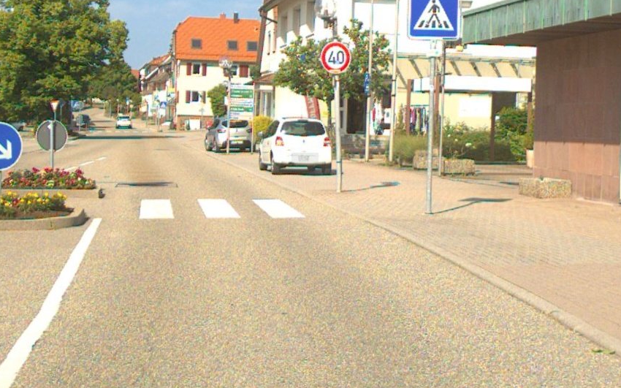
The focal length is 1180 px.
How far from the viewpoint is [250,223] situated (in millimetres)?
16813

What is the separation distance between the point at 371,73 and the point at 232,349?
3336 cm

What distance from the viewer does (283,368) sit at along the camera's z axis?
723cm

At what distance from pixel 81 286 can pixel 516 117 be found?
35.9 metres

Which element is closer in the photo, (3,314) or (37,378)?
(37,378)

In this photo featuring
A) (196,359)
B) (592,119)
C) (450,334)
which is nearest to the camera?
(196,359)

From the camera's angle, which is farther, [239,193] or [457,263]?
[239,193]

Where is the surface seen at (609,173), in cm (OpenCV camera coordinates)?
(519, -34, 2054)

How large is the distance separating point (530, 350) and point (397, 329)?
111 centimetres

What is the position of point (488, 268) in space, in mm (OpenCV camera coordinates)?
(1765, 704, 11791)

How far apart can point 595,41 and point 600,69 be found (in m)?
0.60

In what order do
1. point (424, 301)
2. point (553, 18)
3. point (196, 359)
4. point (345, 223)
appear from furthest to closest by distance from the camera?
point (553, 18), point (345, 223), point (424, 301), point (196, 359)

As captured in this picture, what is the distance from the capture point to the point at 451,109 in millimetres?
47564

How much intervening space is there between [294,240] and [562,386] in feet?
25.9

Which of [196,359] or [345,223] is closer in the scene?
[196,359]

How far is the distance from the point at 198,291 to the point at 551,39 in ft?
46.9

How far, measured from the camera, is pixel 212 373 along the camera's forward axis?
7.12 m

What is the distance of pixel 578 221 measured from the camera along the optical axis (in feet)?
55.4

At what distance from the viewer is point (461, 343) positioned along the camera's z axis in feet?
26.7

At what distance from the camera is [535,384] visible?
6.92 meters

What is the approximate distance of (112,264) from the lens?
12.1 meters

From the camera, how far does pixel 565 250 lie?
13.4 metres

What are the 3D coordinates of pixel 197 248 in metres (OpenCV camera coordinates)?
(-1.30, 0.59, 13.66)
